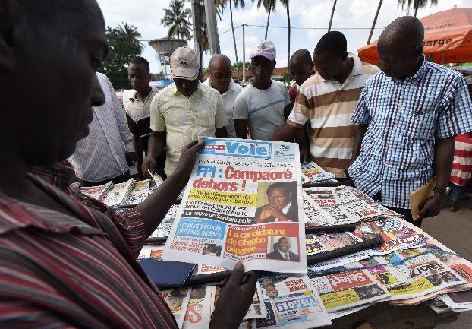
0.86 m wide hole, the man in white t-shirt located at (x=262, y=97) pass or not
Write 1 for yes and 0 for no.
1
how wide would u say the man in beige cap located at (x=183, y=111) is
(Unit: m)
0.50
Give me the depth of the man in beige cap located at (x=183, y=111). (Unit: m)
2.15
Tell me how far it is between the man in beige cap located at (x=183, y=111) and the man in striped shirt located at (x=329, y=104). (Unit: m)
0.94
